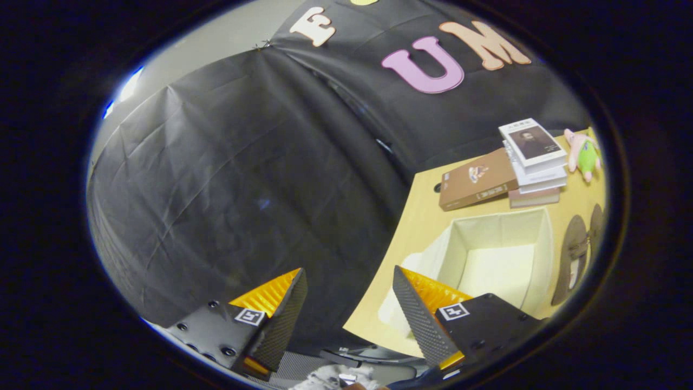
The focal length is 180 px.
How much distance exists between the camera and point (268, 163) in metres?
0.57

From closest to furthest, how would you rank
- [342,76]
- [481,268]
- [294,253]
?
[481,268]
[294,253]
[342,76]

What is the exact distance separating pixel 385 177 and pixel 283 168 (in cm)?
49.5

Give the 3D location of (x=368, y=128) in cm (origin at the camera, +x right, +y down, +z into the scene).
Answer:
(9.1, -43.6, 85.0)

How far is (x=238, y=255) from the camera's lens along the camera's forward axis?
470 mm

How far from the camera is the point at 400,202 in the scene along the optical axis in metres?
0.93

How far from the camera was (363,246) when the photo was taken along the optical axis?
775 millimetres

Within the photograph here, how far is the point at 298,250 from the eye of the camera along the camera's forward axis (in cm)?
60.1

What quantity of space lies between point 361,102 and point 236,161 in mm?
656

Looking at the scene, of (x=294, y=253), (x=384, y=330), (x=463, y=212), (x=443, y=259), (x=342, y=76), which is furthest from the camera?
(x=342, y=76)

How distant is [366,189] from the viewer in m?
0.82

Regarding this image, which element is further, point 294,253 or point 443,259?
point 294,253

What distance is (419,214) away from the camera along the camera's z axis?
2.111 feet

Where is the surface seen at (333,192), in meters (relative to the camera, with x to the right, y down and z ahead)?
(-0.072, -0.046, 0.719)

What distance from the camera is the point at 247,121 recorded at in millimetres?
517

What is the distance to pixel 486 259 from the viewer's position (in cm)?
30.6

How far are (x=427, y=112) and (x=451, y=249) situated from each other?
74.0 cm

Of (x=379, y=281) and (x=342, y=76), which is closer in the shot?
(x=379, y=281)

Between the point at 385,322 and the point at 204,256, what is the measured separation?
58.9 cm

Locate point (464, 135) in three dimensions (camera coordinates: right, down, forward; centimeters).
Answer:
(55.2, -37.1, 68.5)

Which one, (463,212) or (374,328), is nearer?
(374,328)

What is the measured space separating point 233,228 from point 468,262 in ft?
2.23

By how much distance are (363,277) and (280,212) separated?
0.50m
